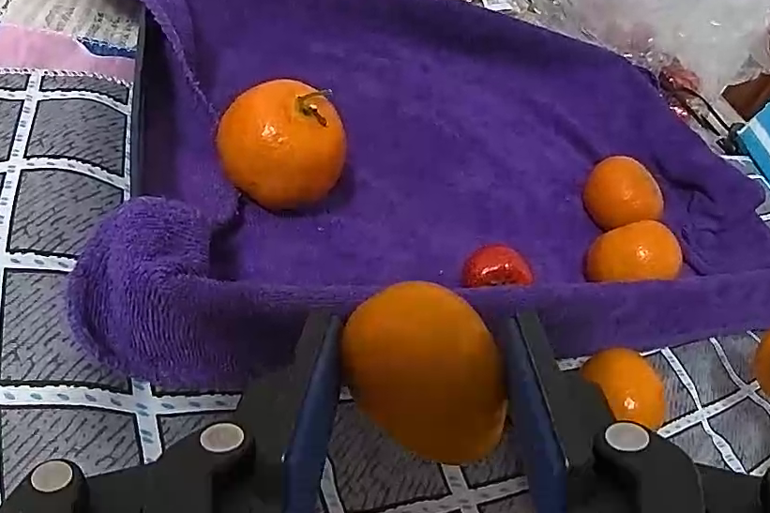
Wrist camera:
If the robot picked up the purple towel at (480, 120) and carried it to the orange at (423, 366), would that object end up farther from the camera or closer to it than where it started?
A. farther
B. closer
B
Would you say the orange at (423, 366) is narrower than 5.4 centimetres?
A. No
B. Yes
B
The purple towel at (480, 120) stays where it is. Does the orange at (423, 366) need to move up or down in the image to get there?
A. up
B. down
A
